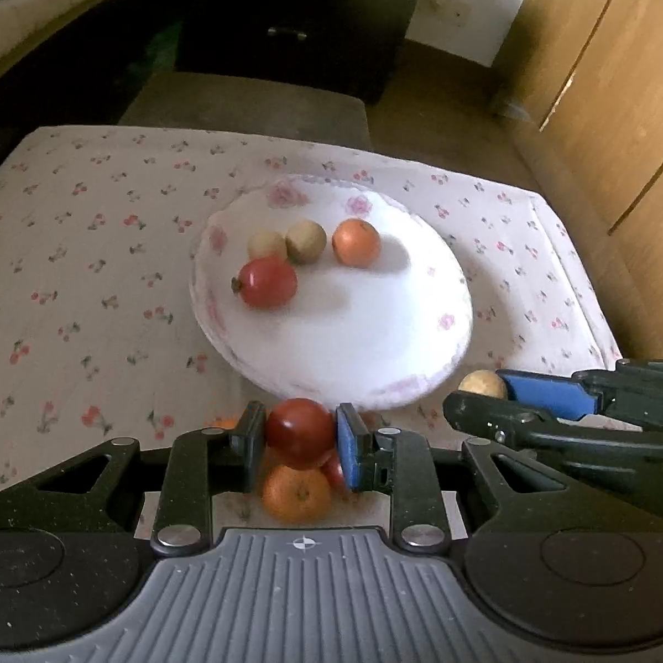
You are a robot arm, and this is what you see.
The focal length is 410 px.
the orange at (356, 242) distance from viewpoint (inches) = 10.9
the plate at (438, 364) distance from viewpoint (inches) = 9.3
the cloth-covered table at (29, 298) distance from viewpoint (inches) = 9.1
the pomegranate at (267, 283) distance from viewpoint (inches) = 9.6
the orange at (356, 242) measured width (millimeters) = 35
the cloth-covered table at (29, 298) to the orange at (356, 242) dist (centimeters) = 22.7
